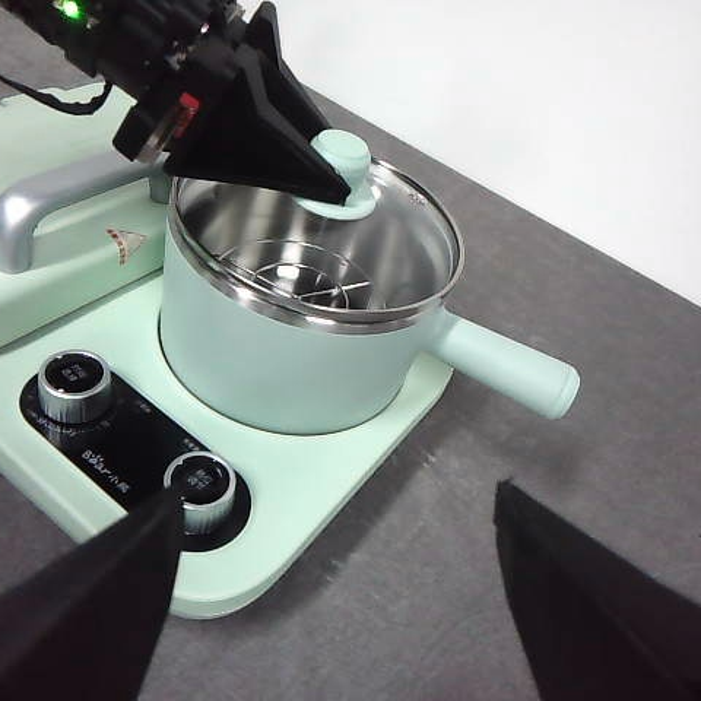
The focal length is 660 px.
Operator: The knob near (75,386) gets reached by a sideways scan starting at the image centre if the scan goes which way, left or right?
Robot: left
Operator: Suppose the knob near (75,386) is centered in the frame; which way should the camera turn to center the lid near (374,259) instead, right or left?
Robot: right
